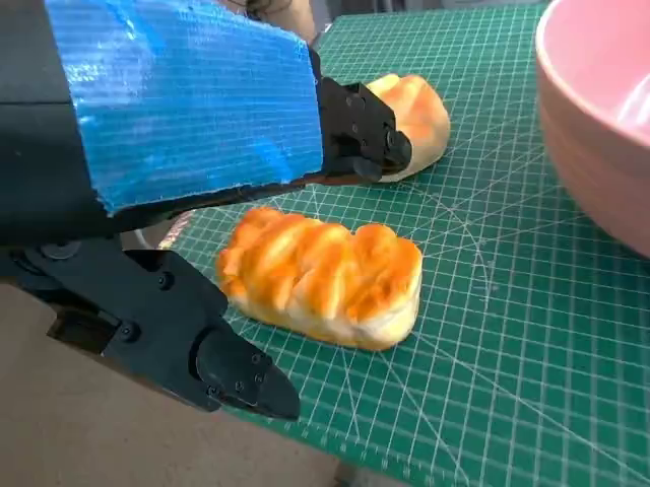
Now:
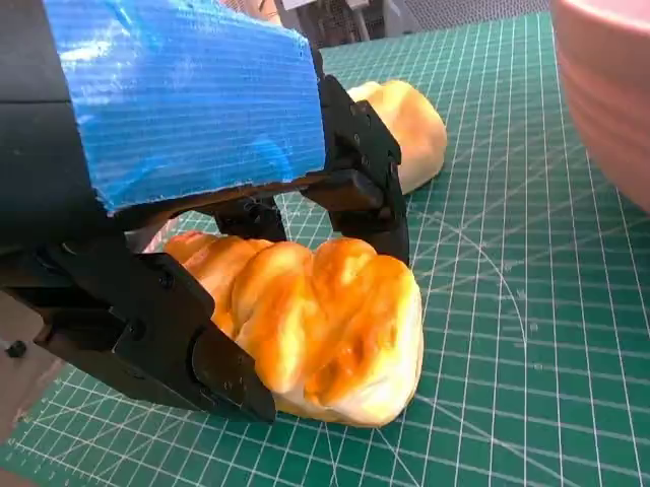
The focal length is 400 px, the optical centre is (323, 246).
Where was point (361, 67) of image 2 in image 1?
[381, 42]
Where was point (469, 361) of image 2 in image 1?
[446, 309]
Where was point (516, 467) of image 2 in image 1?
[468, 377]
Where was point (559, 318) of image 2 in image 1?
[513, 282]
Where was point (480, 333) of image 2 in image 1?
[457, 289]
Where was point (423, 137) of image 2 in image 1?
[429, 128]
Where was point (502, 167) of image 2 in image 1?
[492, 158]
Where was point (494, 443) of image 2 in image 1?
[455, 362]
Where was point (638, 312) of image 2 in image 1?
[568, 283]
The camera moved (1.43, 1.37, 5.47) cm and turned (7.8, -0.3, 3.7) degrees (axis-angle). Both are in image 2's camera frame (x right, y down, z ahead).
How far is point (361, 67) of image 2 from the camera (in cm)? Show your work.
Match in image 1: (381, 42)
Lens distortion: small
Corrected for the turn = (381, 42) rotated by (-7.8, 0.3, -3.7) degrees = (369, 103)
Shift in y = 103 − 67 = 36 px
Pixels from centre = 103 − 246 = -143 px
Depth = (focal length × move down − pixels from centre × move ahead) / shift = (400 × 1.37 − (-143) × 5.47) / 36 = (548 − (-782.21)) / 36 = 1330.21 / 36 = 37.0 cm
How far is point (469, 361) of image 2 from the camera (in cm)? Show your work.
Match in image 1: (446, 309)
Lens distortion: small
Corrected for the turn = (446, 309) rotated by (-7.8, 0.3, -3.7) degrees = (458, 358)
Shift in x = 458 − 469 = -11 px
Pixels from centre = 458 − 323 = 135 px
Depth = (focal length × move right − pixels from centre × move ahead) / shift = (400 × 1.43 − 135 × 5.47) / (-11) = (572 − 738.45) / (-11) = -166.45 / (-11) = 15.1 cm
